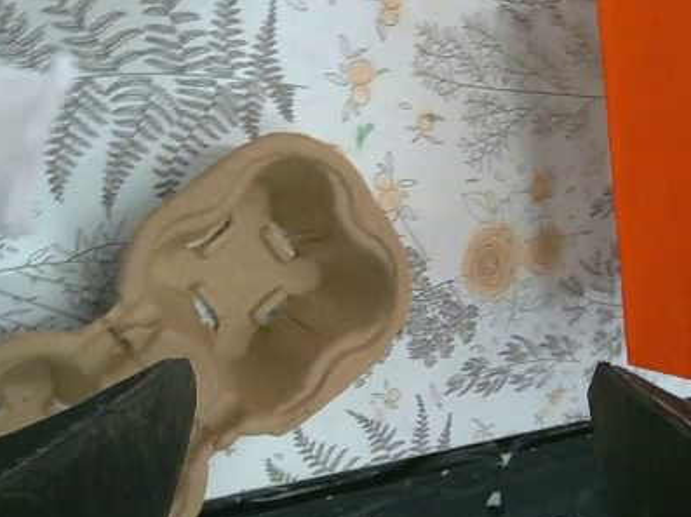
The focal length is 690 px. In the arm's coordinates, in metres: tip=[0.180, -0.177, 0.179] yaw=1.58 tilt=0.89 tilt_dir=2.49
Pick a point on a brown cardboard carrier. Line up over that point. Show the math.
Brown cardboard carrier: pixel (267, 274)
Where the gripper would land: (159, 273)
Error right in the image ≈ 0.047 m
Error up in the image ≈ -0.006 m
Image right, in the arm's axes = (cos(yaw), sin(yaw)) = (cos(1.58), sin(1.58)) = (-0.009, 1.000)
Image up, in the arm's axes = (-sin(yaw), cos(yaw)) = (-1.000, -0.009)
Move = error right × image right + error up × image up = 0.047 × (-0.009, 1.000) + (-0.006) × (-1.000, -0.009) = (0.006, 0.047) m
Target = tip + move = (0.180, -0.177) + (0.006, 0.047) = (0.186, -0.130) m
Length of the move = √(0.006² + 0.047²) = 0.047 m
Lined up before the move (within 0.02 m)? 0.047 ≥ 0.02, so no
